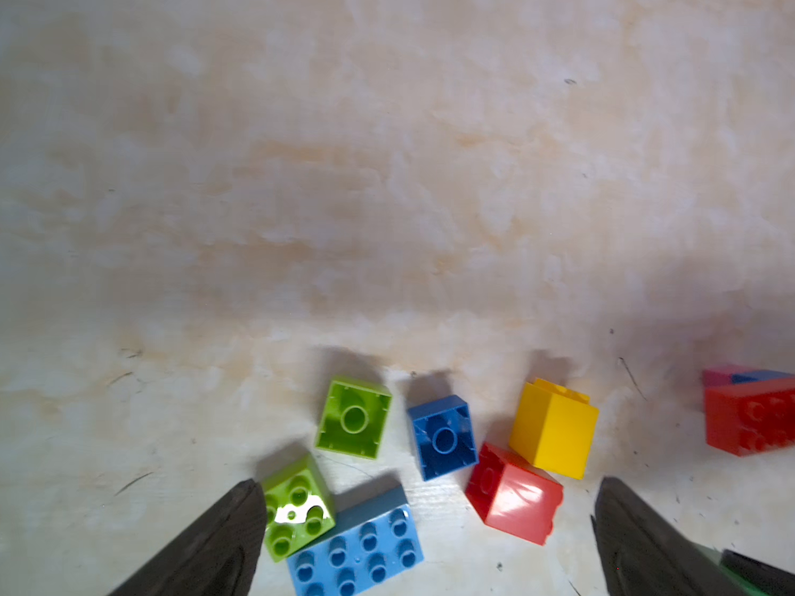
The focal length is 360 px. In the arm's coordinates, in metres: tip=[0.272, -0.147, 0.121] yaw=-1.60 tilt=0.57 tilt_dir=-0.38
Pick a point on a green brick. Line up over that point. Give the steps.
Green brick: pixel (357, 403)
Spot straight below the gripper: (386, 419)
Gap right in the picture ~ -0.014 m
Gap up in the picture ~ 0.008 m
Picture right, in the arm's axes = (cos(yaw), sin(yaw)) = (cos(-1.60), sin(-1.60)) = (-0.029, -1.000)
Picture up, in the arm's axes = (-sin(yaw), cos(yaw)) = (1.000, -0.029)
Move = gap right * picture right + gap up * picture up = -0.014 * (-0.029, -1.000) + 0.008 * (1.000, -0.029) = (0.008, 0.014) m
Target = tip + move = (0.272, -0.147) + (0.008, 0.014) = (0.280, -0.133) m
Length of the move = sqrt(0.008**2 + 0.014**2) = 0.016 m
Lined up already (within 0.02 m)? 0.016 < 0.02, so yes
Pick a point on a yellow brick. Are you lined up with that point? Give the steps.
Yellow brick: pixel (556, 418)
Spot straight below the gripper: (386, 419)
Gap right in the picture ~ 0.092 m
Gap up in the picture ~ -0.003 m
Picture right, in the arm's axes = (cos(yaw), sin(yaw)) = (cos(-1.60), sin(-1.60)) = (-0.029, -1.000)
Picture up, in the arm's axes = (-sin(yaw), cos(yaw)) = (1.000, -0.029)
Move = gap right * picture right + gap up * picture up = 0.092 * (-0.029, -1.000) + (-0.003) * (1.000, -0.029) = (-0.006, -0.092) m
Target = tip + move = (0.272, -0.147) + (-0.006, -0.092) = (0.266, -0.239) m
Length of the move = sqrt((-0.006)**2 + (-0.092)**2) = 0.092 m
Lined up (within 0.02 m)? 0.092 >= 0.02, so no
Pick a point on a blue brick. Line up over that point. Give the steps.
Blue brick: pixel (368, 549)
Spot straight below the gripper: (386, 419)
Gap right in the picture ~ -0.008 m
Gap up in the picture ~ -0.060 m
Picture right, in the arm's axes = (cos(yaw), sin(yaw)) = (cos(-1.60), sin(-1.60)) = (-0.029, -1.000)
Picture up, in the arm's axes = (-sin(yaw), cos(yaw)) = (1.000, -0.029)
Move = gap right * picture right + gap up * picture up = -0.008 * (-0.029, -1.000) + (-0.060) * (1.000, -0.029) = (-0.060, 0.010) m
Target = tip + move = (0.272, -0.147) + (-0.060, 0.010) = (0.212, -0.137) m
Length of the move = sqrt((-0.060)**2 + 0.010**2) = 0.061 m
Lined up already (within 0.02 m)? 0.061 >= 0.02, so no
